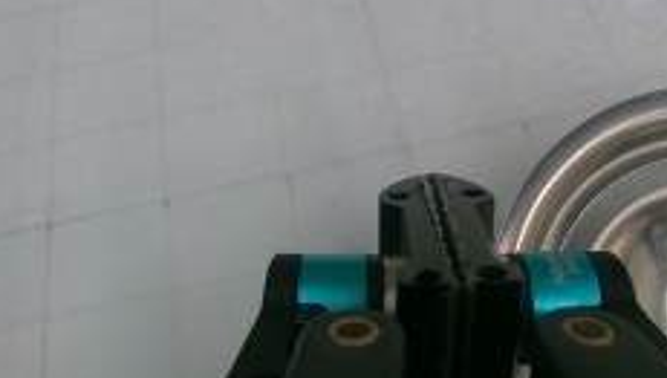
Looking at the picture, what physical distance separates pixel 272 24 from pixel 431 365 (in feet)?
0.313

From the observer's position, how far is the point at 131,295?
0.118 metres

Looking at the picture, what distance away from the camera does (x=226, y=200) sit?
12.4 cm

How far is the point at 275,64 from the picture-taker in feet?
0.454

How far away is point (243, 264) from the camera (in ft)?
0.386

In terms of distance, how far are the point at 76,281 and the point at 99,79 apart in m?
0.048

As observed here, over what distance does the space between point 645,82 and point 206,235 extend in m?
0.092

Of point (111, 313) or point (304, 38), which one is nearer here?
point (111, 313)

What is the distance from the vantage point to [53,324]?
117 millimetres

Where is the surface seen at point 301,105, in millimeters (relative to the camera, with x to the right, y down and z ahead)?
(-6, -17, 133)

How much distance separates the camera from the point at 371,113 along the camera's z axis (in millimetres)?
129

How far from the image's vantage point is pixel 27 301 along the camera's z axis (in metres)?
0.120

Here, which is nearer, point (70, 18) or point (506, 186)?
point (506, 186)

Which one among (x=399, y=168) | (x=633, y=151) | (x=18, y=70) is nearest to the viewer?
(x=633, y=151)

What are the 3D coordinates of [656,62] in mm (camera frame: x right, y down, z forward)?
(66, -26, 125)

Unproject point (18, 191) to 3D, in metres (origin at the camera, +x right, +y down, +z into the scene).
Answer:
(-0.064, 0.001, 0.132)

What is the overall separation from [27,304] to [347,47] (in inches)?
3.23

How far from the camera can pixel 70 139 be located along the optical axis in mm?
137

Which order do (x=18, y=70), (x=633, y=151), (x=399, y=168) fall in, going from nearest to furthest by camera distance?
(x=633, y=151) → (x=399, y=168) → (x=18, y=70)

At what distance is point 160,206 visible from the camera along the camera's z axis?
126 millimetres

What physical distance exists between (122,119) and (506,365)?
3.90 inches
